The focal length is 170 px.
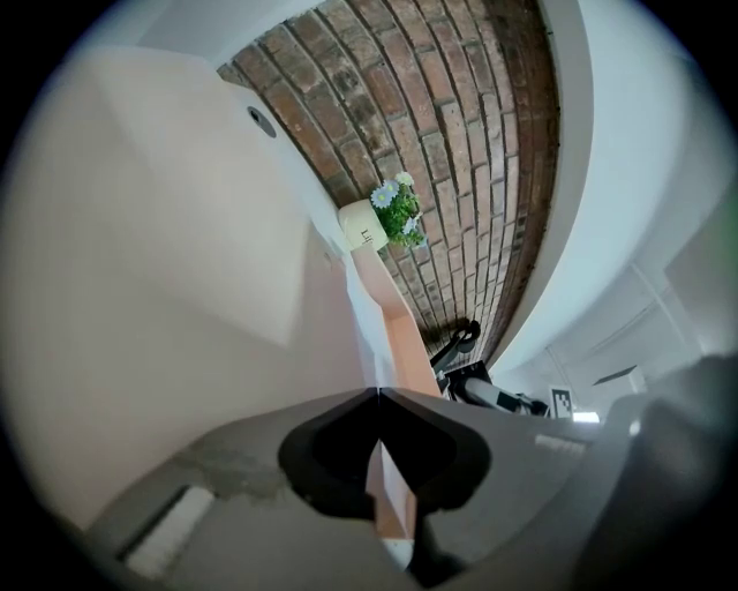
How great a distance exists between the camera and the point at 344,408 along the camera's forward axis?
3.01 inches

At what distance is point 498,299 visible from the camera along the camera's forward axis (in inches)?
33.95

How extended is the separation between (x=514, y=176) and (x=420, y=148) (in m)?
0.313

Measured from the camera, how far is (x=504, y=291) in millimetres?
809

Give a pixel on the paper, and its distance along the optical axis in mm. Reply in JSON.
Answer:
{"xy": [351, 277], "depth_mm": 271}

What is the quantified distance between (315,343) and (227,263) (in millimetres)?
81

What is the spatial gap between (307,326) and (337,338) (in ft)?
0.132

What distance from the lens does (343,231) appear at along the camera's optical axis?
344mm

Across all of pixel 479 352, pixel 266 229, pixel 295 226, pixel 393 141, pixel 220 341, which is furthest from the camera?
pixel 479 352

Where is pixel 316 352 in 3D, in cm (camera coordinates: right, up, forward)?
(-4.2, -4.1, 12.5)

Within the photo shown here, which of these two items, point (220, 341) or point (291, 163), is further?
point (291, 163)

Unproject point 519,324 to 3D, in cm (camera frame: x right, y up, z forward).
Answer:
(97.0, -17.3, 95.0)

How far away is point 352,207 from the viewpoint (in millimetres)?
346

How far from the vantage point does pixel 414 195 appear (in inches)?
14.81

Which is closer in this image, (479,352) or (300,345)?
(300,345)

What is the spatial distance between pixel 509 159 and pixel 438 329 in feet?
2.825

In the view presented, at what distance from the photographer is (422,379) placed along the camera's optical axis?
28.3 cm

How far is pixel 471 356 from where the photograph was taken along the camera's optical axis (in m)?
1.606
